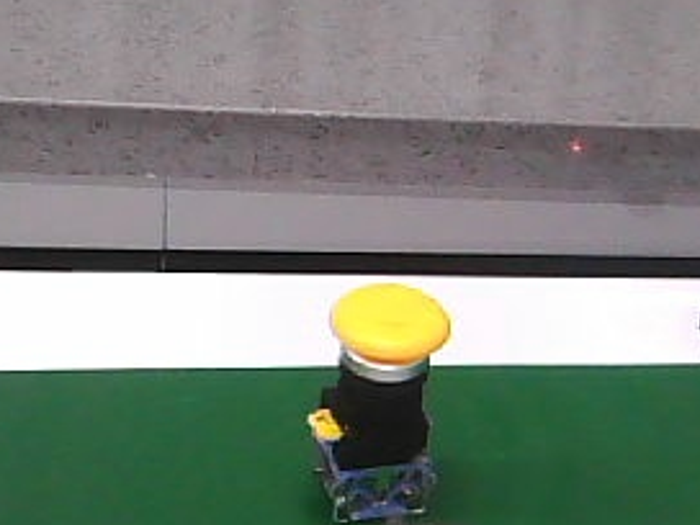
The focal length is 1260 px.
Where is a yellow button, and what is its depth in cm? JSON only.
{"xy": [389, 322], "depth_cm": 40.1}
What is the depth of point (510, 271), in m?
0.690
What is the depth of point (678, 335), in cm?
64.8
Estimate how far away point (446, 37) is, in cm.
71.2
